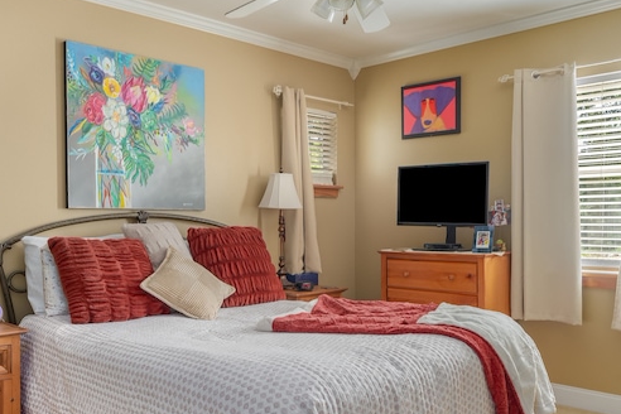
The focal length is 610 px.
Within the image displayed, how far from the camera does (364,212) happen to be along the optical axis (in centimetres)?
532

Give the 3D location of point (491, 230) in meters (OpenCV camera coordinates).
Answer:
(1.24, 0.16, 4.14)

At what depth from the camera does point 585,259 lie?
13.1 ft

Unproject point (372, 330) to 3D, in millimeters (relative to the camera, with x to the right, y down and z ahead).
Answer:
(259, 511, 2504)

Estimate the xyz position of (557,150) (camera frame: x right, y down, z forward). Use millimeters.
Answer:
(1621, -368, 3998)

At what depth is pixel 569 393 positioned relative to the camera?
401 centimetres

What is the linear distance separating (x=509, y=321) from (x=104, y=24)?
9.48ft

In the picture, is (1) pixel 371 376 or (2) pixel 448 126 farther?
(2) pixel 448 126

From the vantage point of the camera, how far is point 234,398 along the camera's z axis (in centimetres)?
181

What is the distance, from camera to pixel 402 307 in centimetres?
307

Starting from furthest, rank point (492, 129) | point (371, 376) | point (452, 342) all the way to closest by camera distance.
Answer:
point (492, 129), point (452, 342), point (371, 376)

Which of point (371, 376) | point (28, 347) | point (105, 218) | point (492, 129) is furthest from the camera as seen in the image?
point (492, 129)

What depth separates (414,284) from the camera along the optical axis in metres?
4.23

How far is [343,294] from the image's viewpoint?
17.2ft

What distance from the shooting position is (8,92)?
3311 millimetres

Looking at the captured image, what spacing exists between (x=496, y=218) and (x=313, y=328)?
2188 mm

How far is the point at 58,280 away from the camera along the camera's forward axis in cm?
309

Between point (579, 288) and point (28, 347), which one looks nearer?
point (28, 347)

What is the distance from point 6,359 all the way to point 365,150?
339 centimetres

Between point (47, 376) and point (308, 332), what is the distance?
120cm

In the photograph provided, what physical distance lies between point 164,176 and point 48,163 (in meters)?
0.75

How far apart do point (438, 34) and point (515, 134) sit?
1026mm

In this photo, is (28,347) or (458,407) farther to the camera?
(28,347)
